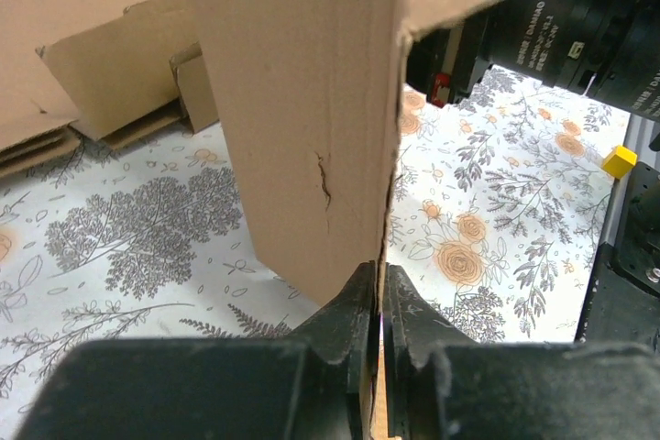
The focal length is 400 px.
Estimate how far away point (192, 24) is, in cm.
28.7
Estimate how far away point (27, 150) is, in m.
0.240
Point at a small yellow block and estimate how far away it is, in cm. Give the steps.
Location: (619, 162)
Edge pixels: (608, 174), (629, 149)
Span in the image = √((629 − 608)² + (174 − 149)²) = 33 px
Actual span ≈ 3.6 cm
Depth = focal length × actual span ÷ span in the image = 400 × 3.6 ÷ 33 = 43.6 cm
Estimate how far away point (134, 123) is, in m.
0.288
